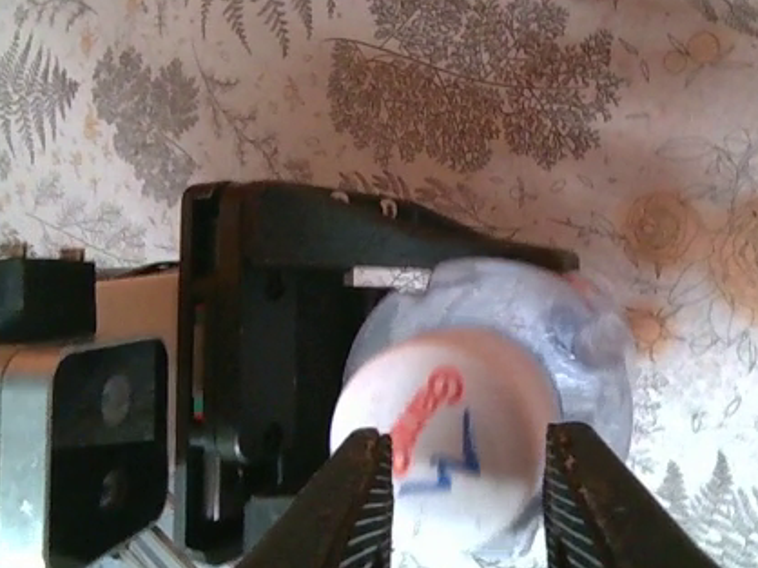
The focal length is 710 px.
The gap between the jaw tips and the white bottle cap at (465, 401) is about 0.4 in.
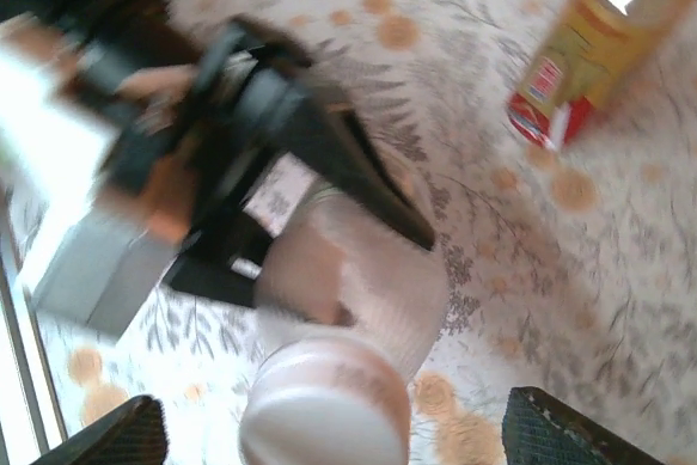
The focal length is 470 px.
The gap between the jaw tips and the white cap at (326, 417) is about 0.2 in.
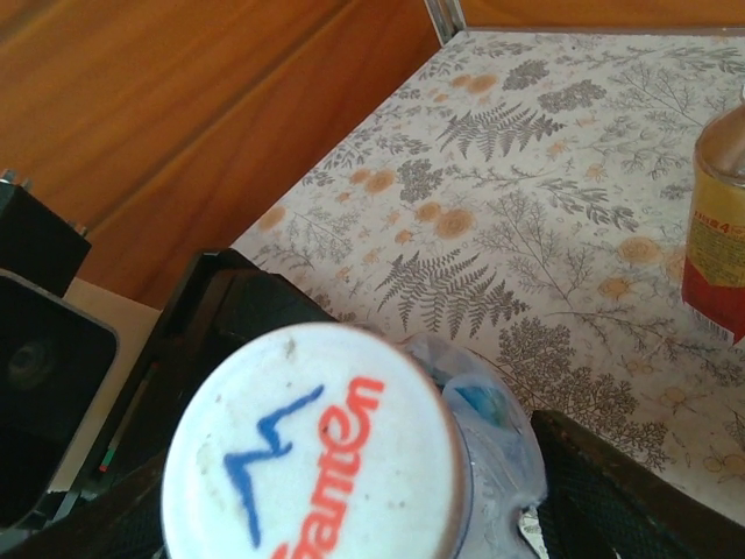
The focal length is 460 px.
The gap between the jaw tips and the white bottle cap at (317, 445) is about 1.4 in.
